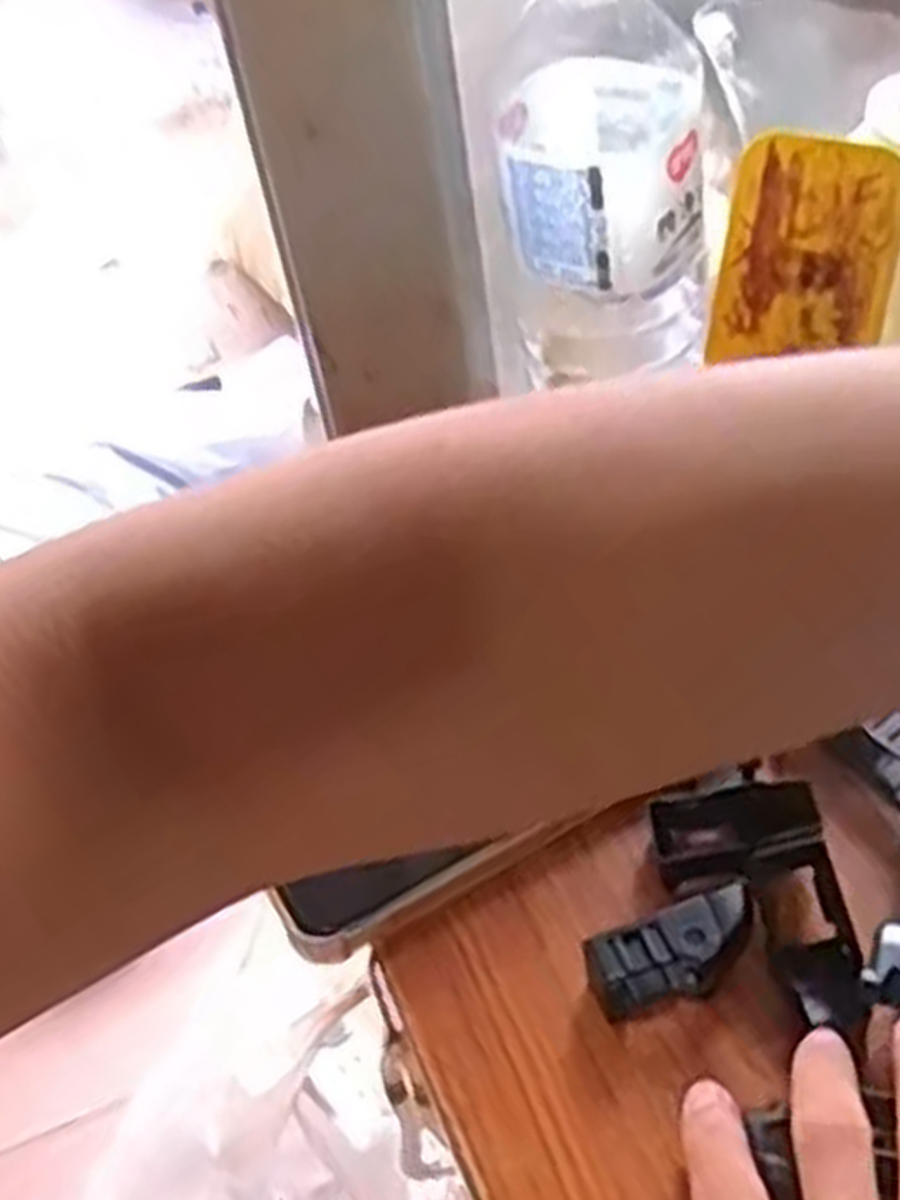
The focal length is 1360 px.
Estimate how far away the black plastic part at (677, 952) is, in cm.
38.0
